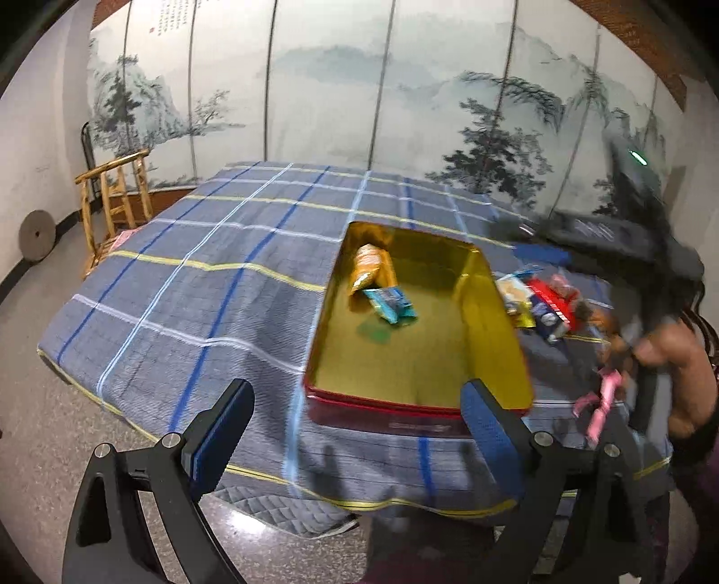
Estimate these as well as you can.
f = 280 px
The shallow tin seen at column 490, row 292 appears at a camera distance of 0.283 m.
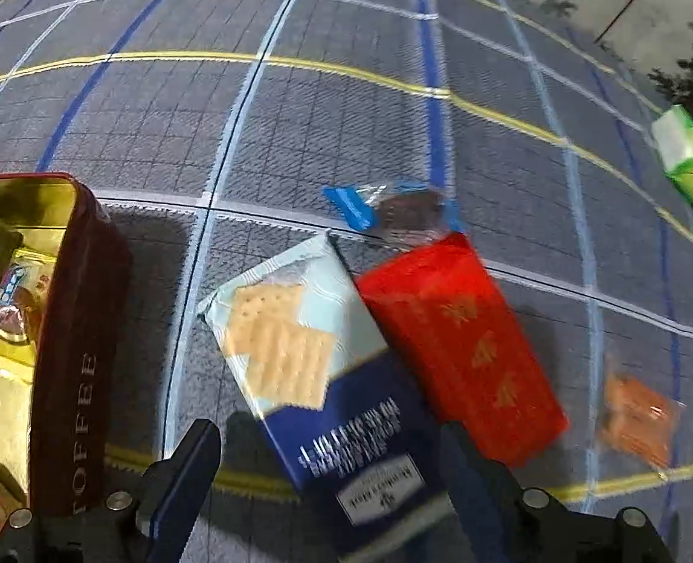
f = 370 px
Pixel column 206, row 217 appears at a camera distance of 0.151 m.
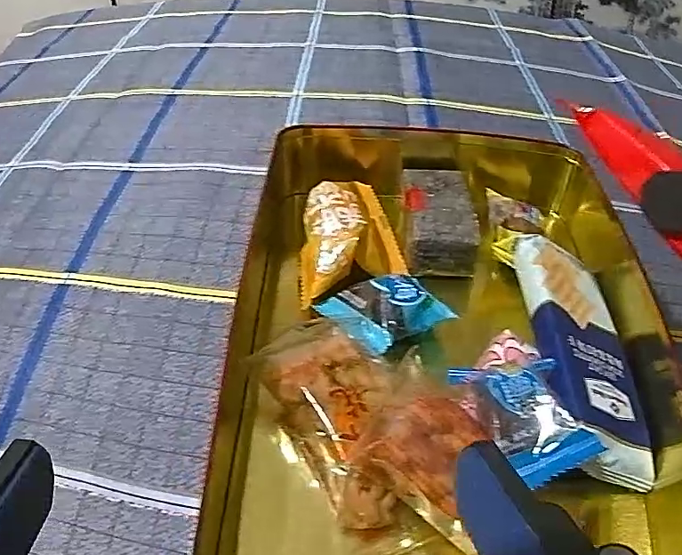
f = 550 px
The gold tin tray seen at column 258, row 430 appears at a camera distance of 0.216 m.
